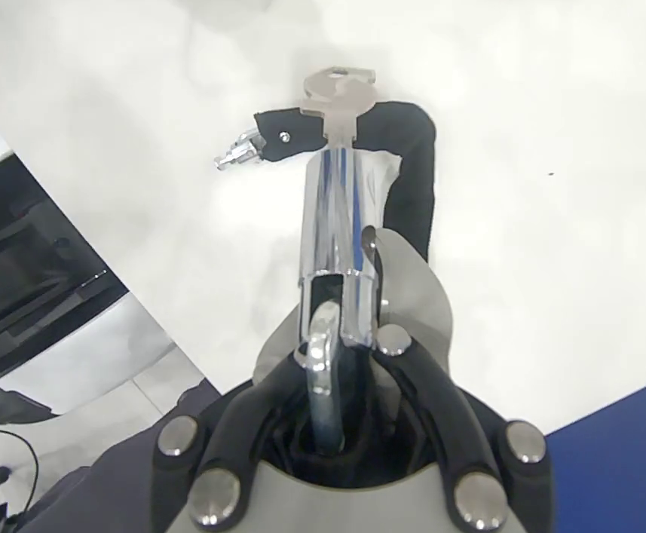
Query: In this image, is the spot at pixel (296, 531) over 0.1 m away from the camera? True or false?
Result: False.
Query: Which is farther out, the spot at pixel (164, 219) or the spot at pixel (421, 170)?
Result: The spot at pixel (164, 219), it's more distant.
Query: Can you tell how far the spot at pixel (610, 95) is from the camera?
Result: Estimated at 0.228 m.
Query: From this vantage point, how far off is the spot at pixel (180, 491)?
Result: Looks like 0.068 m.
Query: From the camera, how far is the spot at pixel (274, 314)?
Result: The camera is 0.307 m from the spot at pixel (274, 314).
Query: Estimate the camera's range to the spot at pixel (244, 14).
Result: About 0.232 m.
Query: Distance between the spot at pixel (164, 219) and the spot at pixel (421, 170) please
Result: 0.199 m or so.
